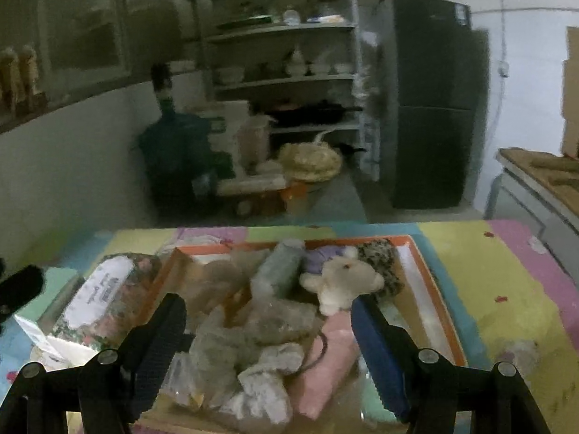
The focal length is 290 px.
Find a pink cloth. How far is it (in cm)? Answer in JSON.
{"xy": [314, 386], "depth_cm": 18.6}
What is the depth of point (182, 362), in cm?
20.7
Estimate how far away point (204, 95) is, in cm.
171.1
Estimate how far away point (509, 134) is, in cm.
130.6
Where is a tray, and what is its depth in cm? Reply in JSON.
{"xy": [421, 304], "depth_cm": 26.5}
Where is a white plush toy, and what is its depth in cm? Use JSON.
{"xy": [345, 278], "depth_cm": 24.0}
